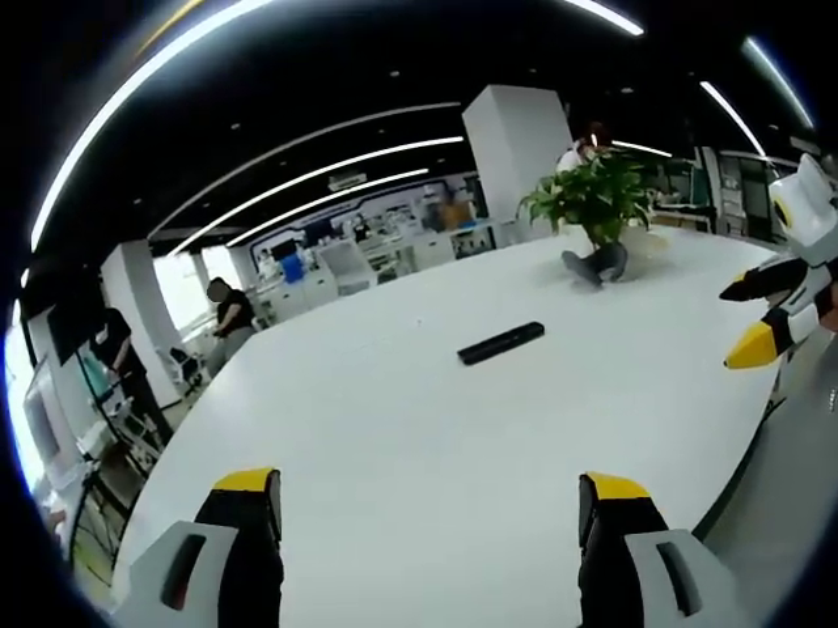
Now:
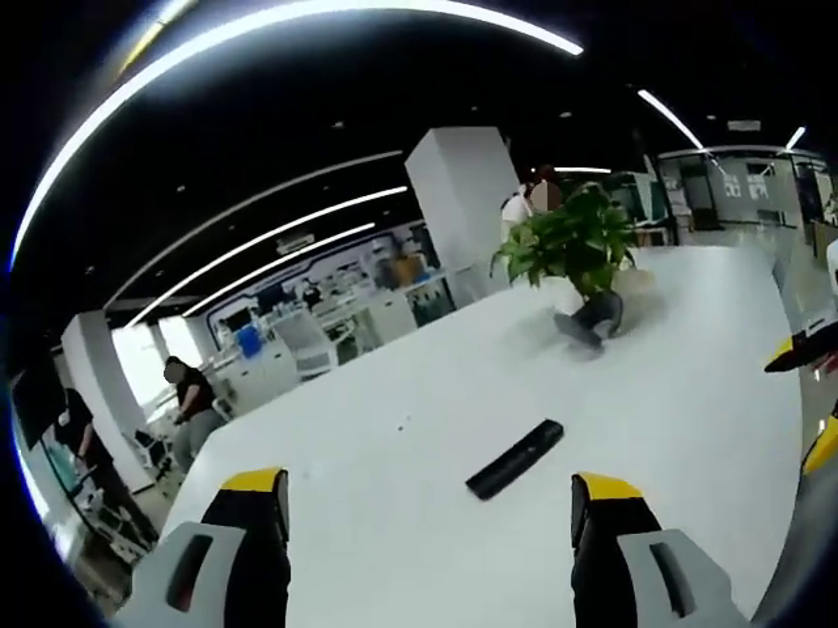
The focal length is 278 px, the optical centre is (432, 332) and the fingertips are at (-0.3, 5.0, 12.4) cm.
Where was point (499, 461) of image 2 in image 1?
[487, 342]
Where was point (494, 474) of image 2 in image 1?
[481, 349]
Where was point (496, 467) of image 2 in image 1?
[483, 345]
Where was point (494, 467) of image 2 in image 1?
[482, 345]
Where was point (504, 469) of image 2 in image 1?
[490, 346]
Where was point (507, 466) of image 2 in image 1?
[493, 345]
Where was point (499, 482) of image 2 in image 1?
[484, 354]
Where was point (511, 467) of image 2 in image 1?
[496, 346]
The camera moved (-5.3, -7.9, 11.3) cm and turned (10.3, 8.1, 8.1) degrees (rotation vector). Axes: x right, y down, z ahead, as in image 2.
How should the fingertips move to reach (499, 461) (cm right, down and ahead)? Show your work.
Match in image 1: (487, 342)
Lens distortion: too large to triangulate
Estimated depth ~ 32.7 cm
Right of the camera ~ 8.7 cm
Down from the camera ~ 16.7 cm
From the fingertips = (right, down, depth) - fingertips = (8.7, 16.7, 32.7) - (-0.3, 5.0, 12.4) = (9.0, 11.7, 20.3) cm
Between the fingers? no
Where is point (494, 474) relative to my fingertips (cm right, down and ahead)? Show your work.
Match in image 1: (481, 349)
Lens distortion: too large to triangulate
Estimated depth ~ 31.0 cm
Right of the camera ~ 7.7 cm
Down from the camera ~ 17.7 cm
From the fingertips = (right, down, depth) - fingertips = (7.7, 17.7, 31.0) - (-0.3, 5.0, 12.4) = (8.0, 12.7, 18.6) cm
Between the fingers? no
